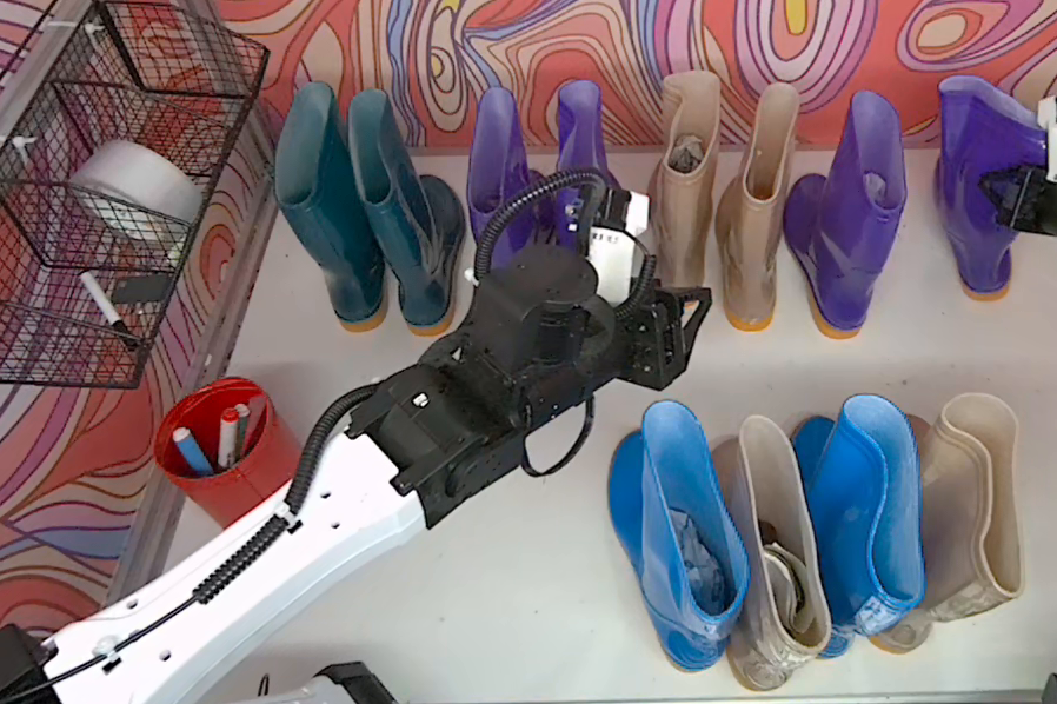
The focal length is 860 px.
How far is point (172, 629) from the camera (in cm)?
41.6
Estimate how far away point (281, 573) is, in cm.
44.1
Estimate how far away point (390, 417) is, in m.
0.504
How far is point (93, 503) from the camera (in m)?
0.875
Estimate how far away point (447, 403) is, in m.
0.513
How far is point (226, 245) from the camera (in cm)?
115.4
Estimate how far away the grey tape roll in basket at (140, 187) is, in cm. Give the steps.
Physical size: about 11.7 cm
Edge pixels: (78, 165), (203, 209)
Size in the image = sqrt((203 - 78)^2 + (209 - 165)^2) = 133 px
Distance from the camera = focal length * physical size / size in the image = 860 * 11.7 / 133 = 75.7 cm
